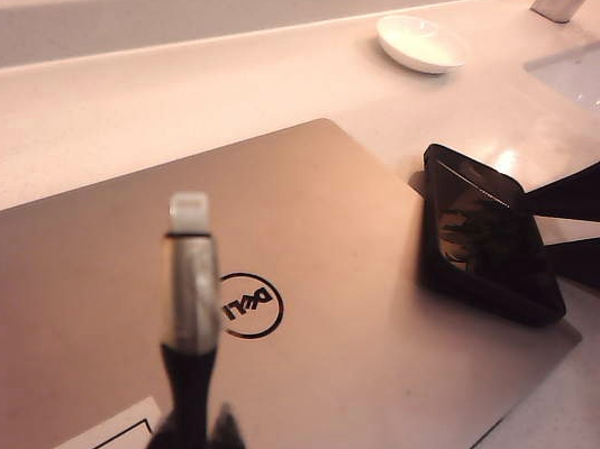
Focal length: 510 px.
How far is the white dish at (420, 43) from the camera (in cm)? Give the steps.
True span ≈ 9.7 cm
Edge pixels: (377, 34), (461, 55)
Span in the image = √((461 - 377)² + (55 - 34)²) = 87 px
Depth = focal length · true span / span in the image = 510 · 9.7 / 87 = 56.9 cm
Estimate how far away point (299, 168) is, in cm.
34.8
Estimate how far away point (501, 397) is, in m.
0.254
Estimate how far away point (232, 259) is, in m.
0.281
